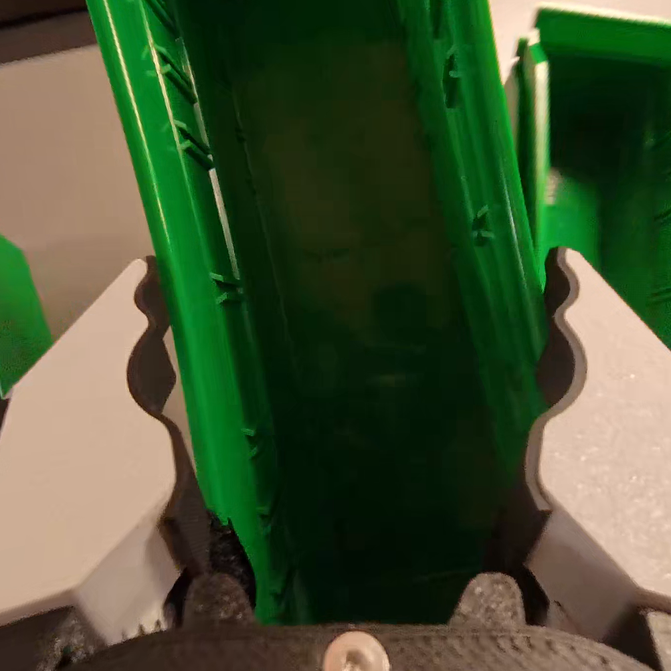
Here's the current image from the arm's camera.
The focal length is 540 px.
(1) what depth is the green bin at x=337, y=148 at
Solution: Approximately 0.218 m.
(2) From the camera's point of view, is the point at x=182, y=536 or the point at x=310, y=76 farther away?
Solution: The point at x=310, y=76.
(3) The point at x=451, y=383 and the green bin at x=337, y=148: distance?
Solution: Approximately 0.108 m.
